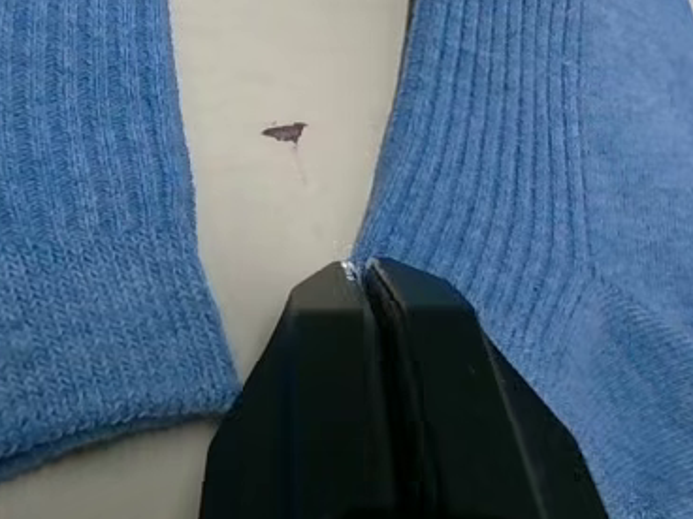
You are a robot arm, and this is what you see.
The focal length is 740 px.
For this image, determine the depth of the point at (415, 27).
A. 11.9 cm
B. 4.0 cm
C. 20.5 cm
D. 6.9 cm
A

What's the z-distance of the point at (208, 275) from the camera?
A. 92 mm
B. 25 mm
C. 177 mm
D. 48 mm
A

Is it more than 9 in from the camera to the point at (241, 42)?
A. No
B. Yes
A

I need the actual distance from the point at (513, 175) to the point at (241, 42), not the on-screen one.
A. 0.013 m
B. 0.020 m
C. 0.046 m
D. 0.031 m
C

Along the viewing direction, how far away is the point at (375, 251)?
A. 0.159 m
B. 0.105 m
B

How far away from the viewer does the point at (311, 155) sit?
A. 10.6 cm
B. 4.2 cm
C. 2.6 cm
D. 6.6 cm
A

